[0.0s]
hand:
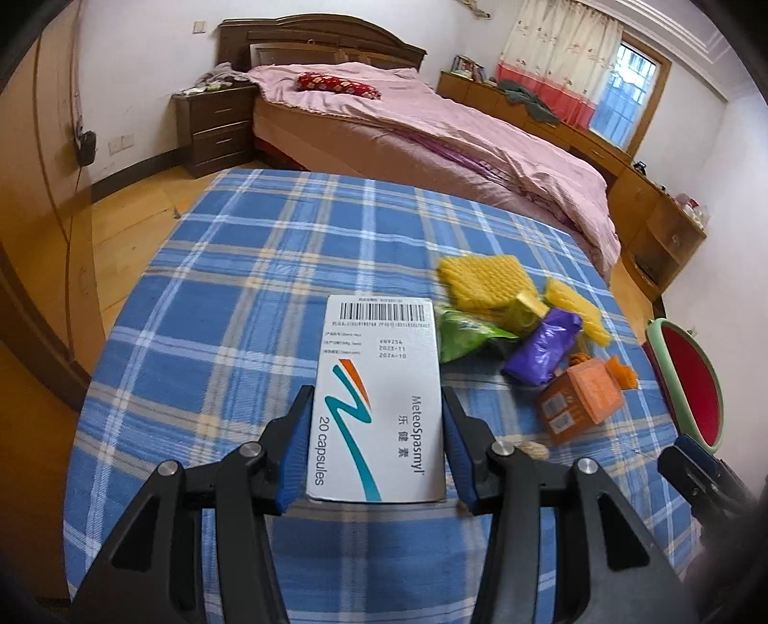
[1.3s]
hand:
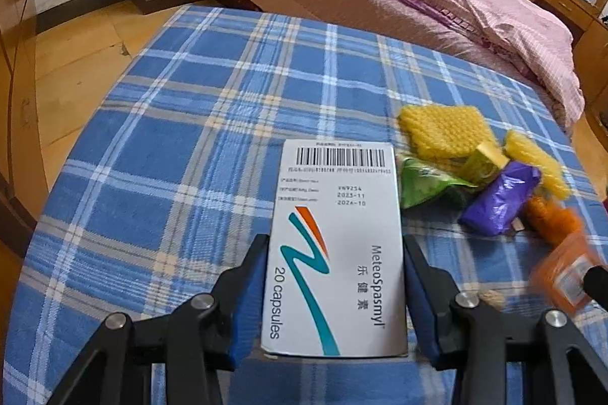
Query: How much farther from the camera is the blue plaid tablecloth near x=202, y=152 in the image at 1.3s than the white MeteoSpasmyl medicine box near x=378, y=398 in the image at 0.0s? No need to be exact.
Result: 0.09 metres
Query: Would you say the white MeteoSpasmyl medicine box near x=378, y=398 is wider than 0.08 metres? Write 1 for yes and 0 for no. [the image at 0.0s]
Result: 0
